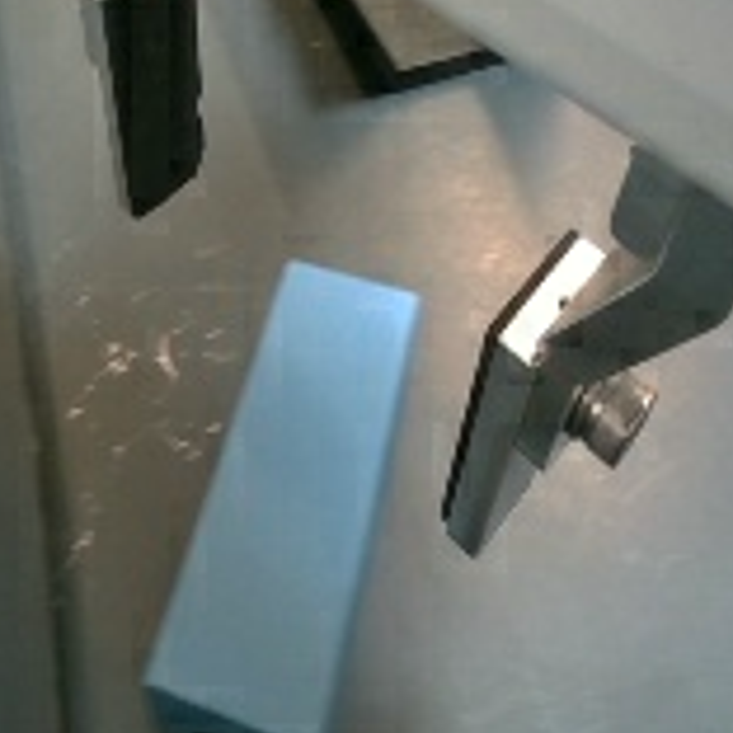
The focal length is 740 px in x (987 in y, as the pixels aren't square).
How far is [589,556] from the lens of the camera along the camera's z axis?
0.194 metres

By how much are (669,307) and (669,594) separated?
0.369ft

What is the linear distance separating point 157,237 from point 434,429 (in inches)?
4.13

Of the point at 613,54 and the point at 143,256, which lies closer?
the point at 613,54

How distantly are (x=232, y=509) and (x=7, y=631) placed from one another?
0.054 m

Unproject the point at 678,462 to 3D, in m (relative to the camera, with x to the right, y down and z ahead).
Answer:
(0.085, 0.020, 0.212)

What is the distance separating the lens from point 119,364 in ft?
0.701

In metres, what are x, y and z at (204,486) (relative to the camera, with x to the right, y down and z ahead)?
(-0.044, 0.024, 0.195)

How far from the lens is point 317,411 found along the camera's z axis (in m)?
0.182

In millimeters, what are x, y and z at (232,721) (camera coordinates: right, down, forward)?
(-27, 53, 141)

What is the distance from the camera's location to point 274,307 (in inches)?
7.81

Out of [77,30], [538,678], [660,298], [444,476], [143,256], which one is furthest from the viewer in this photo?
[77,30]

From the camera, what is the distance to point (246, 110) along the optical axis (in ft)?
0.923

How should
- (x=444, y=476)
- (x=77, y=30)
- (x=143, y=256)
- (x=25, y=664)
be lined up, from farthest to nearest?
(x=77, y=30) > (x=143, y=256) > (x=444, y=476) > (x=25, y=664)

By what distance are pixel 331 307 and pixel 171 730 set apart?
0.092 meters

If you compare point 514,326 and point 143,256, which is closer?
point 514,326

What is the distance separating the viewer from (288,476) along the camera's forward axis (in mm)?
172

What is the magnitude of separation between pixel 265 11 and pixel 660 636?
0.781 ft

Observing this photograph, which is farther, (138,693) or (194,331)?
(194,331)

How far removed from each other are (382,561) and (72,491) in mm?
85

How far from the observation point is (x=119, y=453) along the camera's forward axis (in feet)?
0.648

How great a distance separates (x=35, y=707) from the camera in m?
0.145

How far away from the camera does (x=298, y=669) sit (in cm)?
14.7
